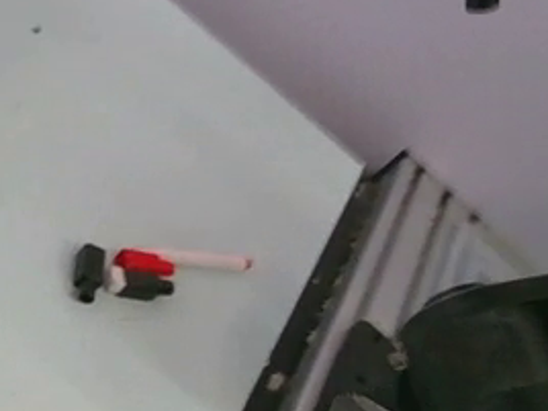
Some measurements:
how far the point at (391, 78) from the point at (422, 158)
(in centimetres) Close to 7.2 centimetres.
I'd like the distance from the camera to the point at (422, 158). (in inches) Roughly 29.4 inches from the viewpoint.
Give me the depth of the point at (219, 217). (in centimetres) Approximately 56.2 centimetres.
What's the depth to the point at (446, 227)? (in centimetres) Close to 71.9 centimetres.
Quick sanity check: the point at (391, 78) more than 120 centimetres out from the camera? no
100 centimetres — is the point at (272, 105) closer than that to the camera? yes
